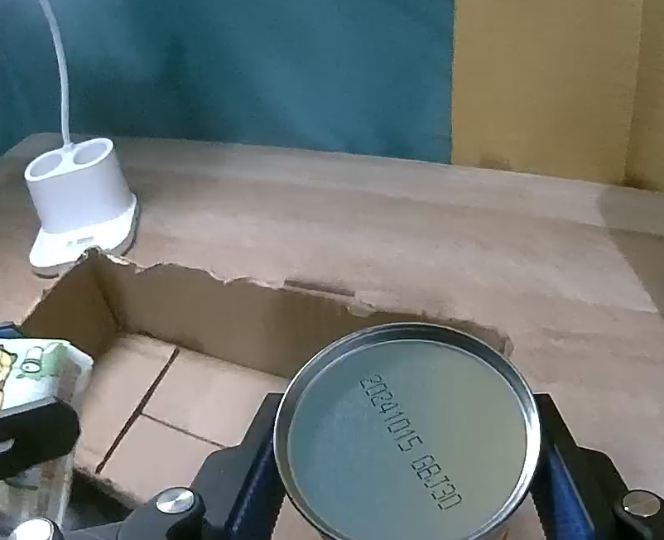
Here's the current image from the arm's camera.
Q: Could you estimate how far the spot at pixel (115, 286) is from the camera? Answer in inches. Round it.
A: 12
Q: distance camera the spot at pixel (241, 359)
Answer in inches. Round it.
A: 12
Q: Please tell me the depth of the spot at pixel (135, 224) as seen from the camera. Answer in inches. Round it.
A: 17
